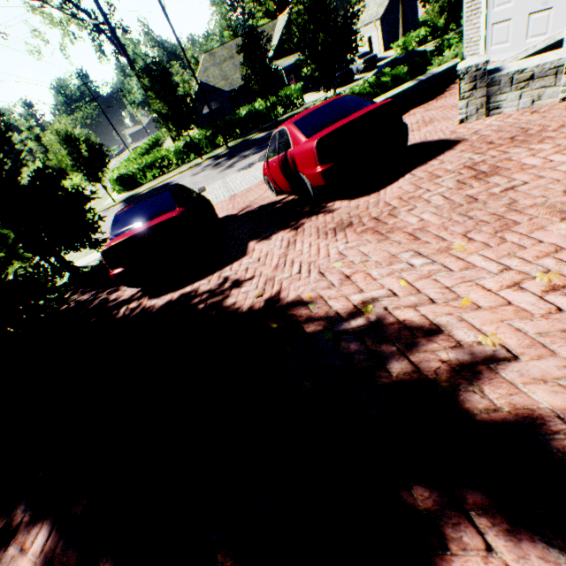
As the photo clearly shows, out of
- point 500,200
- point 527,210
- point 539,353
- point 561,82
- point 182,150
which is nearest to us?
point 539,353

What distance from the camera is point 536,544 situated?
130cm

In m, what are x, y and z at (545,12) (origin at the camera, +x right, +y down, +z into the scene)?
(6.88, -7.09, 7.43)

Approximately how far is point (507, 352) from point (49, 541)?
12.1 feet

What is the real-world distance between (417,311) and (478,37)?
38.5 ft

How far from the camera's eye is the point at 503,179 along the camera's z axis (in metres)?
3.51

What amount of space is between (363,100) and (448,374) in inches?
202

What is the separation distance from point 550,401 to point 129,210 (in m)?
6.57

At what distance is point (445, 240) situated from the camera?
306 cm

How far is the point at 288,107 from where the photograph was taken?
25.9 m

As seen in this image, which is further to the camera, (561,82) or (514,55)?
(514,55)

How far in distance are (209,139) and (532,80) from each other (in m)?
25.5

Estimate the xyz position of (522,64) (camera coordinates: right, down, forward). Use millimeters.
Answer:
(3791, -3468, 4484)

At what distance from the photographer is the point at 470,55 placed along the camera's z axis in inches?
379

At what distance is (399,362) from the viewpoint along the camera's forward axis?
2213 millimetres

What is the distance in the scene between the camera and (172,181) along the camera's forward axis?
855 inches

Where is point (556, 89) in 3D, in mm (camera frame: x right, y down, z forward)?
(4277, -3019, 4422)

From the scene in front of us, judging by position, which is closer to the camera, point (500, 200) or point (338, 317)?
point (338, 317)

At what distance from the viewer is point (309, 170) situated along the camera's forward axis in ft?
16.4

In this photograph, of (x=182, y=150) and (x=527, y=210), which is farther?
(x=182, y=150)

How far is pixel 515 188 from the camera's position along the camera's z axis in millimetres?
3279

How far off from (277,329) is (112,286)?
6.62 metres

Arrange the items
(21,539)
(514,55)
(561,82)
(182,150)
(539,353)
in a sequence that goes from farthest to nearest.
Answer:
(182,150)
(514,55)
(561,82)
(21,539)
(539,353)
